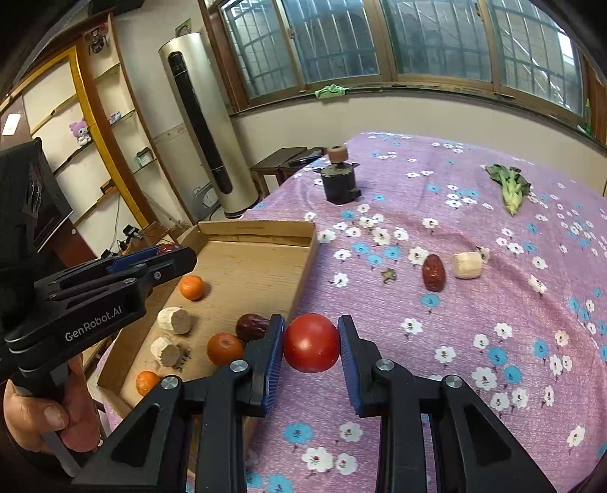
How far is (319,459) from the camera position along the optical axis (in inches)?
5.39

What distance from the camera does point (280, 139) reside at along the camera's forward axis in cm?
164.5

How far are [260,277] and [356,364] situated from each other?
0.745ft

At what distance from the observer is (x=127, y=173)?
1.318 m

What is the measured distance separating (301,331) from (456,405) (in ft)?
0.243

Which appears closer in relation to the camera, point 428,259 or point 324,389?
point 324,389

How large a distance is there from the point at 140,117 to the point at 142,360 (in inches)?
73.93

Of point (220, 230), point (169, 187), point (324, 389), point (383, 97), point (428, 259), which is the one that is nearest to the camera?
point (324, 389)

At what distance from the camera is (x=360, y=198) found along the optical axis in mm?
380

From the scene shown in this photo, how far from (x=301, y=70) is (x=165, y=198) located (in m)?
1.523

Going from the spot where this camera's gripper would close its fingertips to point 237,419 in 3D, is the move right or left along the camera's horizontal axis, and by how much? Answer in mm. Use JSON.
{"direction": "left", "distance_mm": 23}

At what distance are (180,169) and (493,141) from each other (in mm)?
2284

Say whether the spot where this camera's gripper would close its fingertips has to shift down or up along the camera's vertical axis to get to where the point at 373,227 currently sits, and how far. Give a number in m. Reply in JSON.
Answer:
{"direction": "up", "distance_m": 0.082}

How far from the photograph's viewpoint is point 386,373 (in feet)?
0.234

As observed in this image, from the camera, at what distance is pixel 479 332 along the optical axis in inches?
6.92

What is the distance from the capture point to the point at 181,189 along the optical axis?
70.14 inches

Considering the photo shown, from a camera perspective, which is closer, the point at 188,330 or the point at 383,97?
the point at 188,330

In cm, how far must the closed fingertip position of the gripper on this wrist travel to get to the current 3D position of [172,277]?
9.7

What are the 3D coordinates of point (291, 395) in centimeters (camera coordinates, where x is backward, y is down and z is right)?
(-18.4, 12.0, -1.6)

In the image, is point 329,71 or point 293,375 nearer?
point 293,375

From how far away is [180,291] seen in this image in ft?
0.973

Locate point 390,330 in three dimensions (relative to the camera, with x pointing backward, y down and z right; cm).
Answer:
(-20.8, 6.6, 7.8)

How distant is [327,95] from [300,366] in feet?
4.874

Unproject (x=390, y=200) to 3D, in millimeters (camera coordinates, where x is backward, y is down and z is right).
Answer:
(-360, -100, 133)

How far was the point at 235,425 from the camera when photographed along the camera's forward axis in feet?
0.170

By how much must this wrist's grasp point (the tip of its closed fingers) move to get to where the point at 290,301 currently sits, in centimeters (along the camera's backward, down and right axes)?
(-13.0, 0.8, -2.3)

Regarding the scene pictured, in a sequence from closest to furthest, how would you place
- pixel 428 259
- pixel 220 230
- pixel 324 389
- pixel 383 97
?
pixel 324 389
pixel 428 259
pixel 220 230
pixel 383 97
